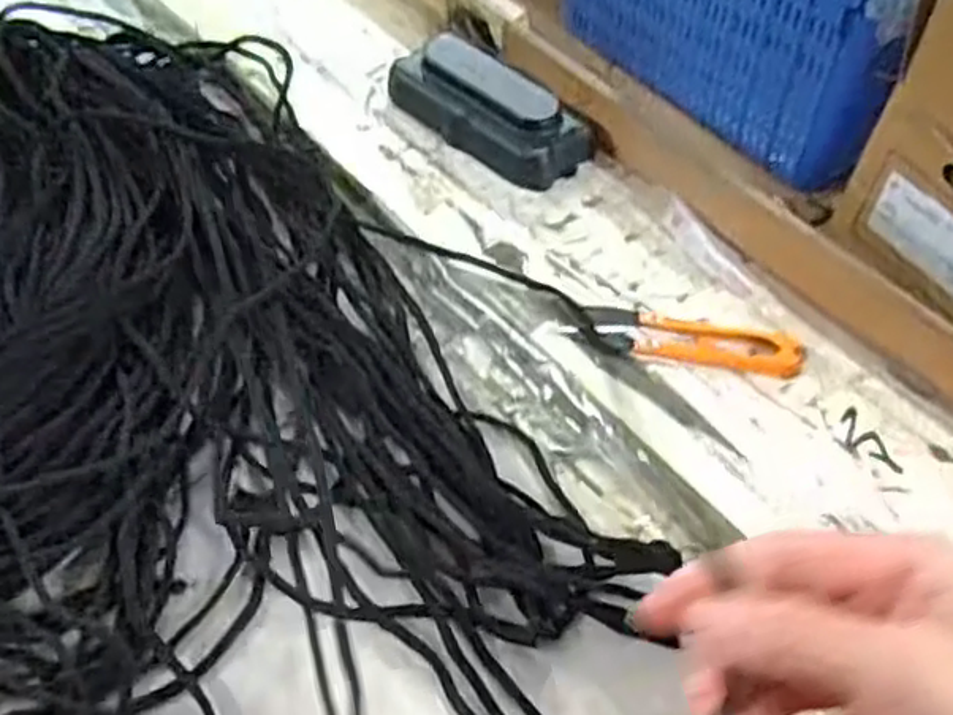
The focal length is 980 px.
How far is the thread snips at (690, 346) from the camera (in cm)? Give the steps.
Endpoints: (581, 329), (805, 361)
Actual span ≈ 9.5 cm
Span in the image = √((805 - 581)² + (361 - 329)²) = 226 px
Depth = focal length · actual span / span in the image = 980 · 9.5 / 226 = 41.2 cm
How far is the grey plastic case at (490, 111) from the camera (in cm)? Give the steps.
Endpoints: (397, 58), (576, 170)
Actual span ≈ 10.5 cm
Span in the image = √((576 - 397)² + (170 - 58)²) = 211 px
Depth = focal length · actual span / span in the image = 980 · 10.5 / 211 = 48.8 cm
